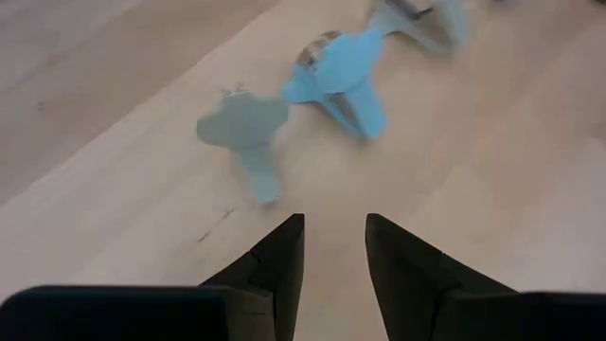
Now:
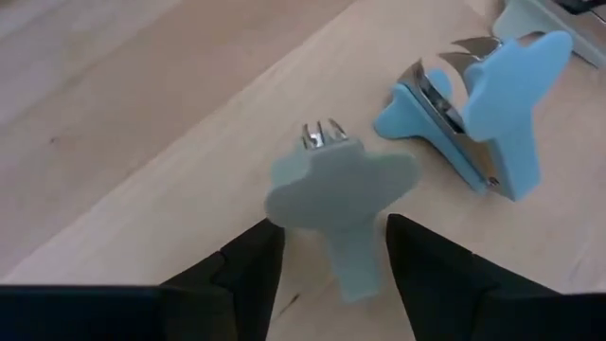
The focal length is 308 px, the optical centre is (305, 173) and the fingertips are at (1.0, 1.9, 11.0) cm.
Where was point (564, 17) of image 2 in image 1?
[411, 21]
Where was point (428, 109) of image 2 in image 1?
[313, 80]
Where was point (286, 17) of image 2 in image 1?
[220, 16]
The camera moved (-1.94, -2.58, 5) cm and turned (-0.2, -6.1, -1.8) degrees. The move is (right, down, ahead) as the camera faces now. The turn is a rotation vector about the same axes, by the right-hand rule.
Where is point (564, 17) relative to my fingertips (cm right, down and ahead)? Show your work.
In image 1: (411, 21)
Lens distortion: small
With the camera's turn undone = (411, 21) rotated by (0.2, 6.1, 1.8) degrees = (455, 17)
Parallax in x = 455 - 564 = -109 px
Pixels from centre = 455 - 305 = 150 px
Depth = (focal length · move right - pixels from centre · move ahead) / parallax = (308 · (-1.94) - 150 · 5) / (-109) = (-597.52 - 750) / (-109) = -1347.52 / (-109) = 12.4 cm
Right of the camera ≈ 10.6 cm
Down from the camera ≈ -6.4 cm
From the fingertips = (right, down, depth) - fingertips = (10.6, -6.4, 12.4) - (1.0, 1.9, 11.0) = (9.6, -8.3, 1.4) cm
Between the fingers? no
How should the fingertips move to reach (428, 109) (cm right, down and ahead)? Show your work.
In image 1: (313, 80)
Lens distortion: small
With the camera's turn undone = (313, 80) rotated by (0.2, 6.1, 1.8) degrees = (349, 79)
Parallax in x = 349 - 428 = -79 px
Pixels from centre = 349 - 305 = 44 px
Depth = (focal length · move right - pixels from centre · move ahead) / parallax = (308 · (-1.94) - 44 · 5) / (-79) = (-597.52 - 220) / (-79) = -817.52 / (-79) = 10.3 cm
Right of the camera = (x - centre x) · depth / focal length = (428 - 305) · 10.3 / 308 = 4.1 cm
Down from the camera = (y - centre y) · depth / focal length = (109 - 173) · 10.3 / 308 = -2.1 cm
From the fingertips = (right, down, depth) - fingertips = (4.1, -2.1, 10.3) - (1.0, 1.9, 11.0) = (3.1, -4.0, -0.7) cm
Between the fingers? no
